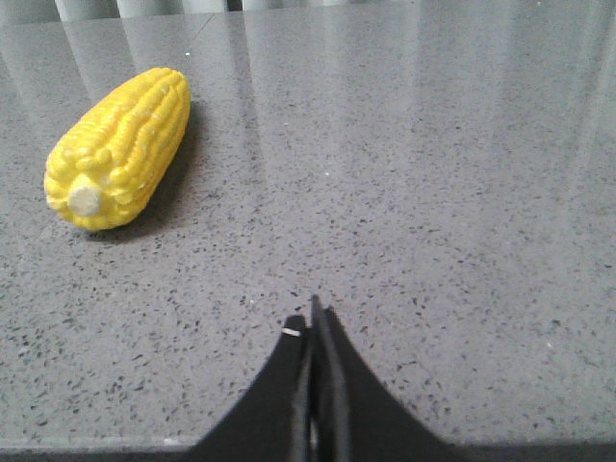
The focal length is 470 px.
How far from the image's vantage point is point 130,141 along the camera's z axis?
22.8cm

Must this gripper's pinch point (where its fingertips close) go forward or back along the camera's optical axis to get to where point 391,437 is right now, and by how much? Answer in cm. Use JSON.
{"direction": "back", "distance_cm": 5.1}

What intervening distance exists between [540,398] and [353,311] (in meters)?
0.069

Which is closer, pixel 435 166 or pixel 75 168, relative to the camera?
pixel 75 168

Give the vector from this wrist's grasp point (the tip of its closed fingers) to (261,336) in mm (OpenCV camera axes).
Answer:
(-19, 12, 62)

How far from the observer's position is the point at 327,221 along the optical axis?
0.237m

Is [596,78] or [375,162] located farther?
[596,78]

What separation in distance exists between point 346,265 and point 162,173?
0.115 metres

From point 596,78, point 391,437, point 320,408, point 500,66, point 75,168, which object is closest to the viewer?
point 391,437

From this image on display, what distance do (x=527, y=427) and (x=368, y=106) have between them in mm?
260

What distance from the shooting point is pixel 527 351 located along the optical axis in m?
0.166

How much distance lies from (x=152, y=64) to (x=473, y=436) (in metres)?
0.450

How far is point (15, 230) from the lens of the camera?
24.9 centimetres

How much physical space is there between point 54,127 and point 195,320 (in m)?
0.252

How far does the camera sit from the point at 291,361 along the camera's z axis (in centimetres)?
8.9

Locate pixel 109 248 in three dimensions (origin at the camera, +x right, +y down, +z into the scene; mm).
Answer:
(-94, 14, 230)

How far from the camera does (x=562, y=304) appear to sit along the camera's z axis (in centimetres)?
18.2

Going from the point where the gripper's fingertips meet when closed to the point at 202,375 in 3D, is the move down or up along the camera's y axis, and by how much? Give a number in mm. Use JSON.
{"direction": "down", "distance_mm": 22}

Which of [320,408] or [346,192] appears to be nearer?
[320,408]

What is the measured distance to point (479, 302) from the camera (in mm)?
186

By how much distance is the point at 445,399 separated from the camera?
153 millimetres

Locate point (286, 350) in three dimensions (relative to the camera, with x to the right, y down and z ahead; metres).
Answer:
(-0.004, 0.026, 0.093)

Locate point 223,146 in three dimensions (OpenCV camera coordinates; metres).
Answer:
(-0.054, -0.049, 0.315)

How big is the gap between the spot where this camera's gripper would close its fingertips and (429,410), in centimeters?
5.7

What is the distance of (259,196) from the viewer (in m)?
0.261

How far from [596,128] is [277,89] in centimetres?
23.3

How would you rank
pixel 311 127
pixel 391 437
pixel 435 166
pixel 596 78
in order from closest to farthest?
pixel 391 437, pixel 435 166, pixel 311 127, pixel 596 78
